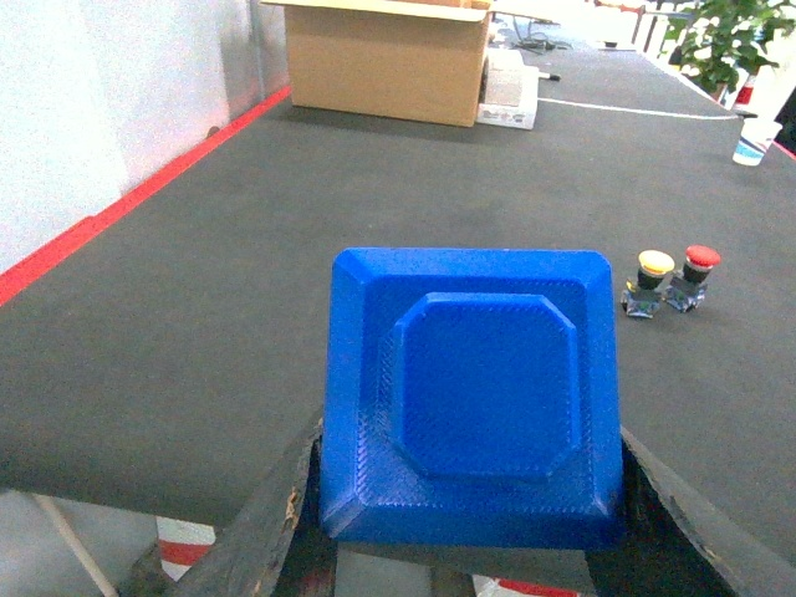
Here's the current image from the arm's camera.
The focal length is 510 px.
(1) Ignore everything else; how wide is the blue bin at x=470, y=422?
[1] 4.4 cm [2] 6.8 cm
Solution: 1
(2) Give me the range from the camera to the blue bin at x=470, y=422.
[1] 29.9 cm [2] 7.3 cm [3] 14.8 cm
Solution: 2
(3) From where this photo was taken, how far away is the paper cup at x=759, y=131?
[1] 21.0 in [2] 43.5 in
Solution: 2
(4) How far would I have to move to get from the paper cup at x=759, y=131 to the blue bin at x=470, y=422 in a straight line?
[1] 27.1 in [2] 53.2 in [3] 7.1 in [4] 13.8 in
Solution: 2
